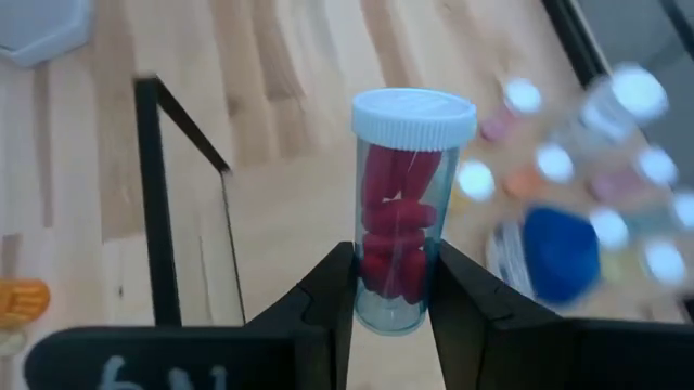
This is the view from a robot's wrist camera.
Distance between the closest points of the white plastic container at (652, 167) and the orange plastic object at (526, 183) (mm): 40
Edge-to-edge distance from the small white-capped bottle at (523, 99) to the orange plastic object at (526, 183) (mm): 34
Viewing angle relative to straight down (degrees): 16
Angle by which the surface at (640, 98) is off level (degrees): 2
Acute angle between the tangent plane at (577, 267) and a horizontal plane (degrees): 6
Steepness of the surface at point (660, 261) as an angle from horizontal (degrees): 5
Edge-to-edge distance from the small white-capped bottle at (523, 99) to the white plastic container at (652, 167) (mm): 81
